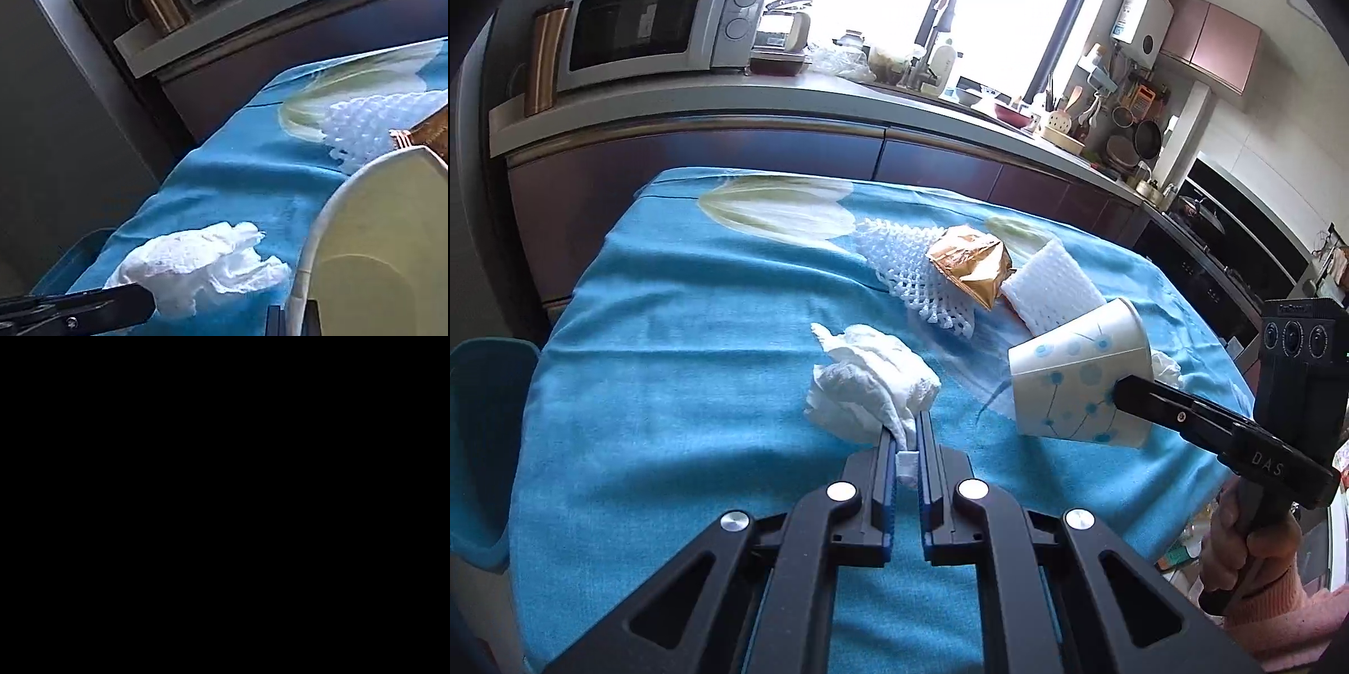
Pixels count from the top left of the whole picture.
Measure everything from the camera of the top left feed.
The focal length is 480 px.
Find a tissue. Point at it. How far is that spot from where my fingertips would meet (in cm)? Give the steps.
Where the fingertips would meet: pixel (289, 334), depth ≈ 12.9 cm
Tissue: pixel (205, 266), depth ≈ 21.4 cm
Forward = object depth − fingertip depth = 21.4 − 12.9 = 8.5 cm
Right of the fingertips ≈ -3.7 cm
Down from the fingertips ≈ -0.7 cm
Distance = √(forward² + right² + down²) = √(8.5² + (-3.7)² + (-0.7)²) = 9.3 cm
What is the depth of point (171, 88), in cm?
82.2
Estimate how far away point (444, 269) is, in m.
0.141
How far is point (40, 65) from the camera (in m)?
0.765
